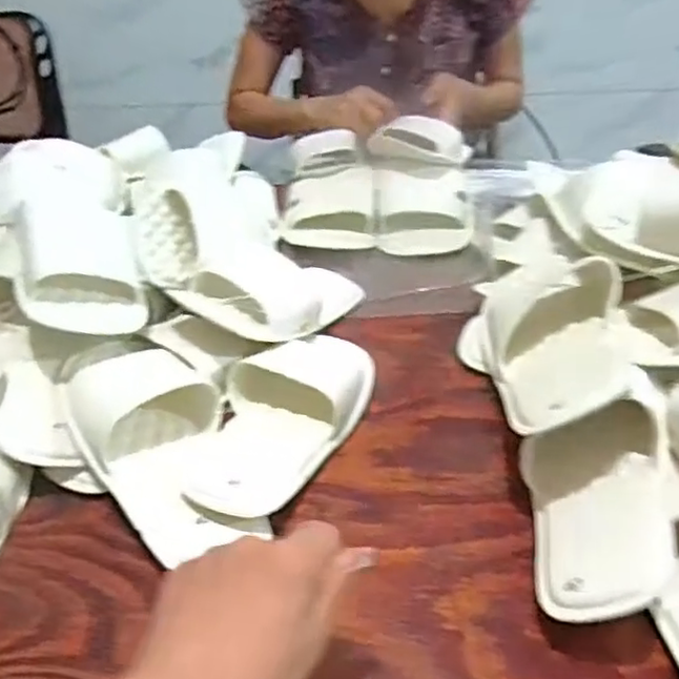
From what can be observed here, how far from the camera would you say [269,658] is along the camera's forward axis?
28.0 cm

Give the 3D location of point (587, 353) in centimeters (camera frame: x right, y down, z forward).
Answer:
(18.2, 1.0, 51.1)

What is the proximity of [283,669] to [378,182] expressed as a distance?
65.6 cm

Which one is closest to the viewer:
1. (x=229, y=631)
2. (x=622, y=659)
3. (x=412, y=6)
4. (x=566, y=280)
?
(x=229, y=631)

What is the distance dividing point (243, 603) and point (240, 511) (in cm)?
18.2

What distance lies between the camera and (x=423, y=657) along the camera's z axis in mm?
394

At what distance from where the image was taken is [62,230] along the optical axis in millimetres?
555

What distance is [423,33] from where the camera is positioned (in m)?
1.03

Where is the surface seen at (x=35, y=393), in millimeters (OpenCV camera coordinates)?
(-229, 41, 522)

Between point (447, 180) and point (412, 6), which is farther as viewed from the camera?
point (412, 6)

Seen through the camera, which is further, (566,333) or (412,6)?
(412,6)

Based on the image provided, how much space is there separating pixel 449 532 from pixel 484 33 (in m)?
0.86

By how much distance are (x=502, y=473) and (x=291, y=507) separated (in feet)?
0.51

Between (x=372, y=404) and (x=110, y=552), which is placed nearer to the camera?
(x=110, y=552)

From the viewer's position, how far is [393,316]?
68.8cm

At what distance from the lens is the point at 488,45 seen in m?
1.09

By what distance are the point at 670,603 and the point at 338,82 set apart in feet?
2.96

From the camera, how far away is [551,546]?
1.421 feet

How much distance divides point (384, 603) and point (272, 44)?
0.96 metres

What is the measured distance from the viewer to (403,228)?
83.9 cm

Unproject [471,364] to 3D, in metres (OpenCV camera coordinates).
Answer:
(0.116, 0.022, 0.610)

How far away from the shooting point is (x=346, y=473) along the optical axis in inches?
20.42

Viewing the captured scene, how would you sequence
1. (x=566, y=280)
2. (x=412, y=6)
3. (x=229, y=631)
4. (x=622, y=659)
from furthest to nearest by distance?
(x=412, y=6), (x=566, y=280), (x=622, y=659), (x=229, y=631)
